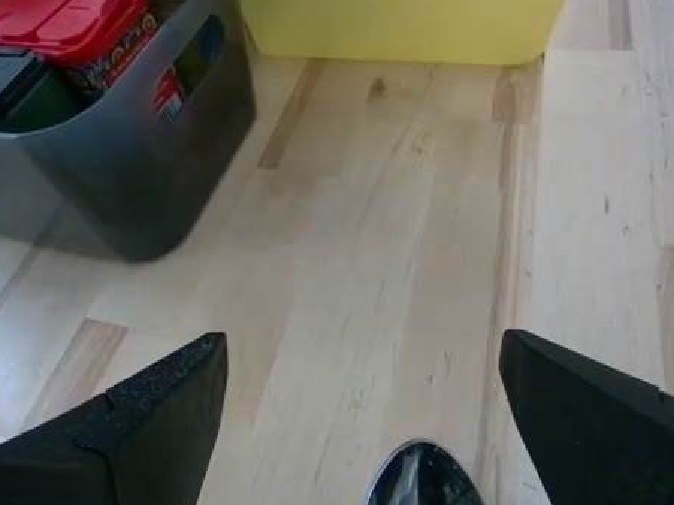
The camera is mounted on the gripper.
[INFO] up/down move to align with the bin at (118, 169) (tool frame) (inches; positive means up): 1.1
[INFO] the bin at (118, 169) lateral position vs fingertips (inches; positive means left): 3.4
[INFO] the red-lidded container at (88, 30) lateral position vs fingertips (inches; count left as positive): 3.7
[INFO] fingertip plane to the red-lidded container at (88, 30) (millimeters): 93
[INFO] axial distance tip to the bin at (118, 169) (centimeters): 8.4
